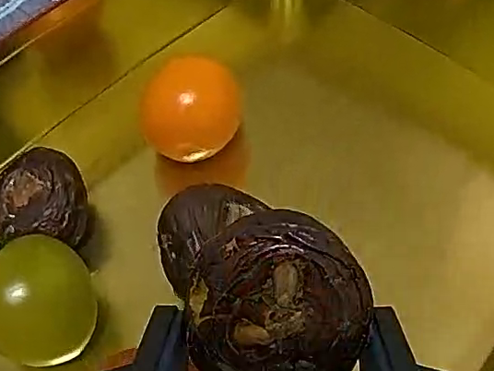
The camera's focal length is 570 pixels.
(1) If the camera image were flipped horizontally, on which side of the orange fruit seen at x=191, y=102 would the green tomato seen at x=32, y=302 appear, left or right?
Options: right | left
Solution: right
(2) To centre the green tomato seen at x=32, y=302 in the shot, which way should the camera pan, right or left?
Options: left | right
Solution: left
